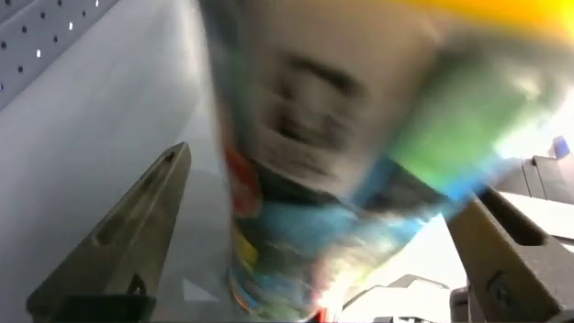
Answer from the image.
How far is the surface at (30, 149) from where the picture was taken?

approx. 24.9 cm

How far back is the surface at (367, 306) relative to the surface at (125, 33), as seen by the camera?

approx. 53.9 cm

Is the surface at (191, 120) nearer to the camera than the surface at (506, 267), or the other way round?

the surface at (506, 267)

